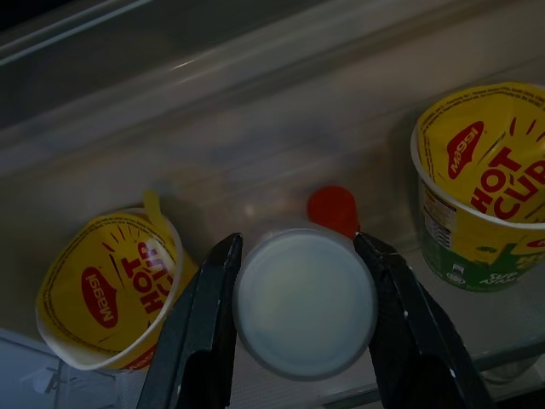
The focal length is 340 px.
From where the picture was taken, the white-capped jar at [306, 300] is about 8.2 centimetres away.
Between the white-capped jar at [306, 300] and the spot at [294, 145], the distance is 11.8 centimetres.
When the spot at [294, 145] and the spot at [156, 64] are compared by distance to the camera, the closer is the spot at [156, 64].
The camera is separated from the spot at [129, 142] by 16.9 centimetres.
